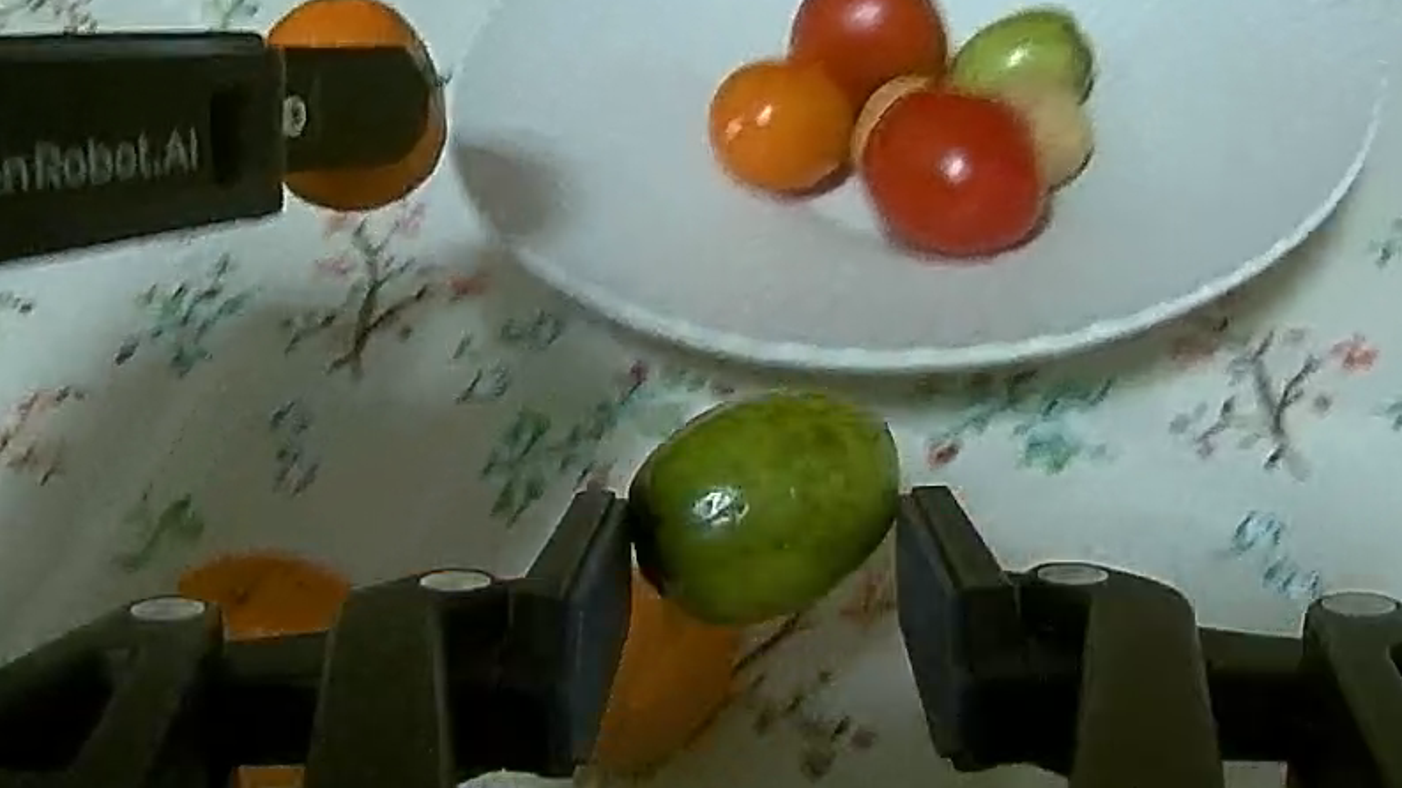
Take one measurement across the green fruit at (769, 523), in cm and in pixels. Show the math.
True size ≈ 2.4 cm
Endpoints: (744, 400), (789, 615)
Size in the image = sqrt((789 - 744)^2 + (615 - 400)^2) = 220 px
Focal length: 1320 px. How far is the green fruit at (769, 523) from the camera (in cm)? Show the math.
Depth = focal length * true size / size in the image = 1320 * 2.4 / 220 = 14.4 cm
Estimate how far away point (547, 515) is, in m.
0.25
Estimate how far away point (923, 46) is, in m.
0.31
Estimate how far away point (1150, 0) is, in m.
0.33
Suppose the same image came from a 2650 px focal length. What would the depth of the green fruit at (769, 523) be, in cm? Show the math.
Depth = focal length * true size / size in the image = 2650 * 2.4 / 220 = 28.9 cm
